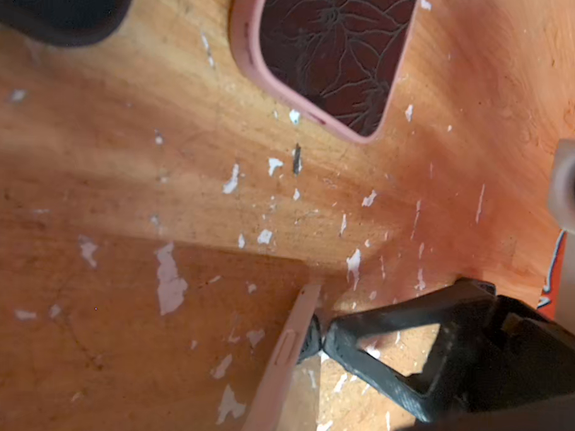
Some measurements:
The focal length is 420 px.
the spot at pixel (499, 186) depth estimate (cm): 32.9
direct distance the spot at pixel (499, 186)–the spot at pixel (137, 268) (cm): 30.1
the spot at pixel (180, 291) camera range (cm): 12.4
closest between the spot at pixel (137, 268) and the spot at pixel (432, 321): spot at pixel (137, 268)
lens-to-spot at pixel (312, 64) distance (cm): 13.4
